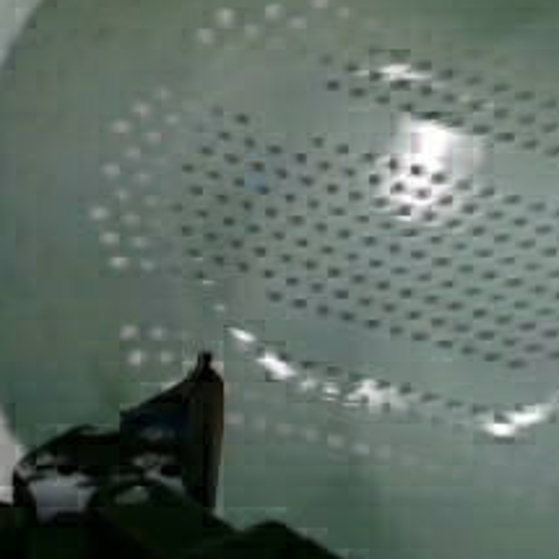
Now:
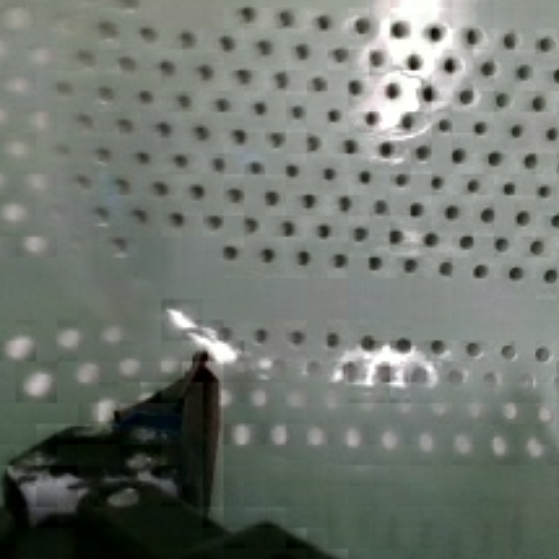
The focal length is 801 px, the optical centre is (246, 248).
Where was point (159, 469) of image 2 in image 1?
on the gripper
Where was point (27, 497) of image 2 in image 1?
on the gripper
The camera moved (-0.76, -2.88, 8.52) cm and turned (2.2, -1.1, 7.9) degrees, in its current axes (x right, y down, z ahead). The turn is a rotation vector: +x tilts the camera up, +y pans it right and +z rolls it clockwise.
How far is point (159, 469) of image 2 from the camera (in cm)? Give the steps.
In image 1: it moves with the camera, so can't triangulate
Depth by eye ≈ 11.1 cm
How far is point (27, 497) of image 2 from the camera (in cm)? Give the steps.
In image 1: it moves with the camera, so can't triangulate
Depth by eye ≈ 10.3 cm
